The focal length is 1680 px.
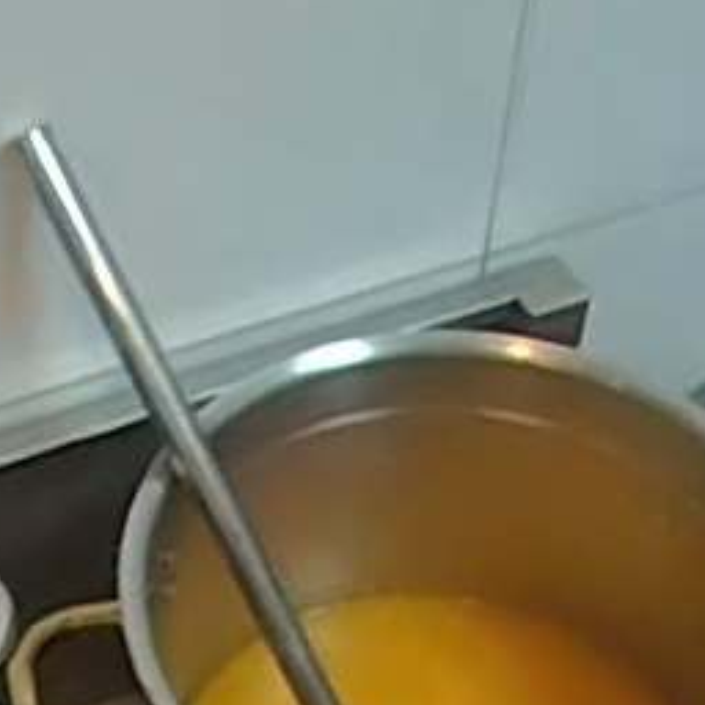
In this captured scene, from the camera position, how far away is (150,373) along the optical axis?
0.76 m

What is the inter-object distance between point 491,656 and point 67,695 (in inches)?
10.21

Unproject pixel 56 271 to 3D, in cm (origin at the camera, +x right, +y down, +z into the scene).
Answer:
(-14.3, -3.9, 80.7)

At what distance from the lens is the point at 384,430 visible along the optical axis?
0.87 meters

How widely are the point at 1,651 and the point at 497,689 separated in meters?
0.29

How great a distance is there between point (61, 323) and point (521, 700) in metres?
0.32

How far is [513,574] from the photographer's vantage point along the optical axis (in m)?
0.92

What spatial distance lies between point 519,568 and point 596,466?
90 millimetres

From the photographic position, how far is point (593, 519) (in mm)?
877

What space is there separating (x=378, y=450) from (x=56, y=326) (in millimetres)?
181

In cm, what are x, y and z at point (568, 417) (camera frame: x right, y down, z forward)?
(10.7, 3.2, 84.0)

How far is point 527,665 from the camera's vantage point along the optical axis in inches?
36.12

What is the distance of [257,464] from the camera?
900 millimetres

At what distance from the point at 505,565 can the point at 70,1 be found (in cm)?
44.1

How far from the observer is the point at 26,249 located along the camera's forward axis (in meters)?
0.80

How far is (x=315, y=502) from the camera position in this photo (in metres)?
0.92

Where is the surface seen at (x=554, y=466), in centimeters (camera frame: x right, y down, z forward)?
(10.3, 5.9, 86.4)

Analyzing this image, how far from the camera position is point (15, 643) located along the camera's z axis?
752 mm
